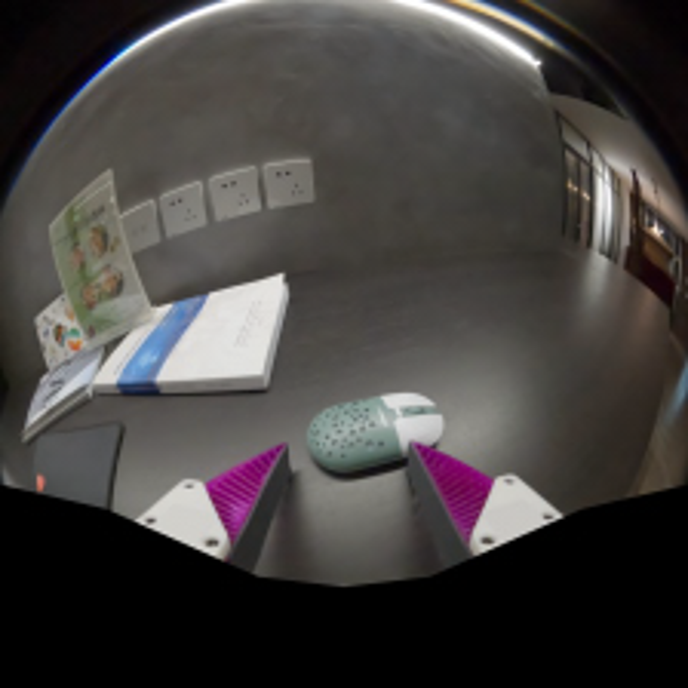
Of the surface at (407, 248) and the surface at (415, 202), the surface at (415, 202) is higher.
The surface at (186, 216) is 176mm above the table.
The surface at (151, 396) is 0mm above the table.
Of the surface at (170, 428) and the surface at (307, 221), the surface at (307, 221) is higher.
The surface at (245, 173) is 228mm above the table.
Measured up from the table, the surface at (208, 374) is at 23mm.
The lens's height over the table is 191mm.
